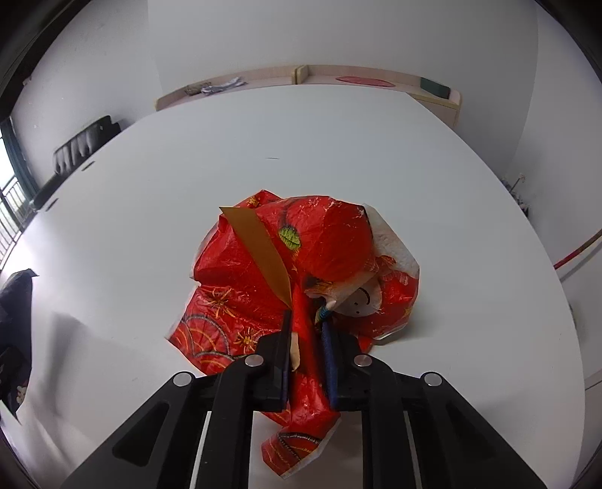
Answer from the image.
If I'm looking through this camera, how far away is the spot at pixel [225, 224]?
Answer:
~10.7 cm
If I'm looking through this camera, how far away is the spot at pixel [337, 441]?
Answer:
~8.3 cm
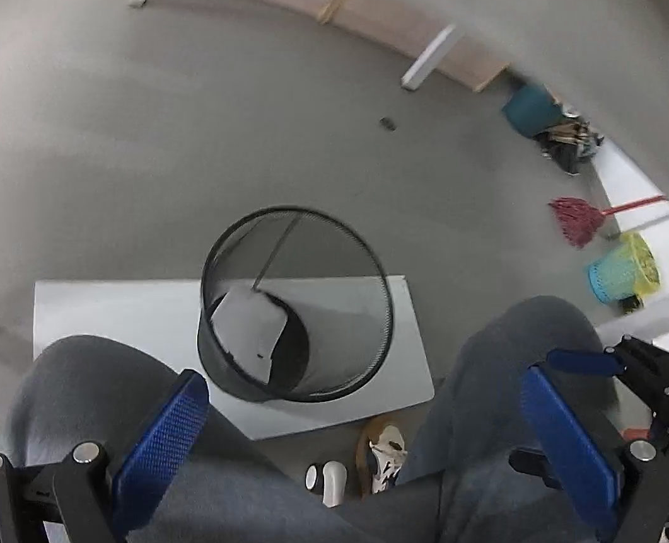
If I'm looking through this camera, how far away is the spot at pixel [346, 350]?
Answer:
~75.0 cm
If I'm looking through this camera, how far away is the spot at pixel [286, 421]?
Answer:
~66.6 cm
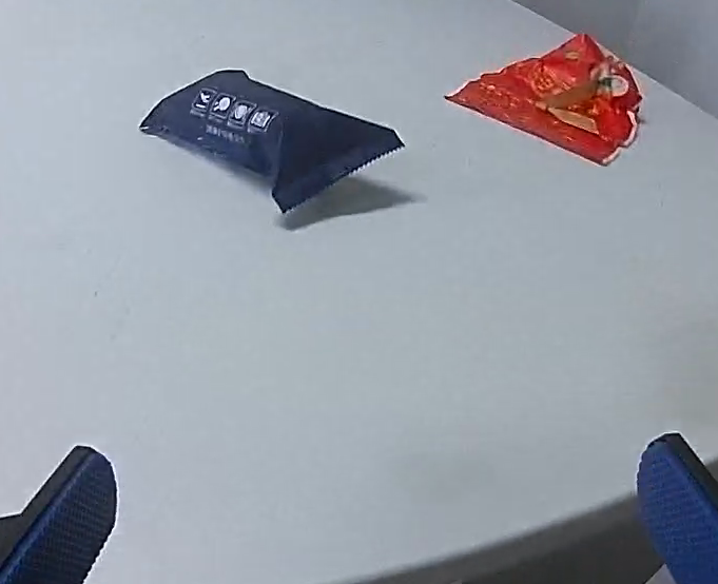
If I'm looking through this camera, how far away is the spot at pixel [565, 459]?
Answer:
~22.4 cm
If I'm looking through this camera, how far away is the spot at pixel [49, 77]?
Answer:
~44.9 cm
